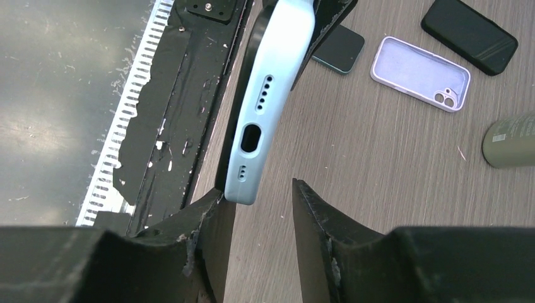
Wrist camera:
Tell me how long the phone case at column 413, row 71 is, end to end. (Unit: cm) 15.3 cm
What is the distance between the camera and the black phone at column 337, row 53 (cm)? 41.6 cm
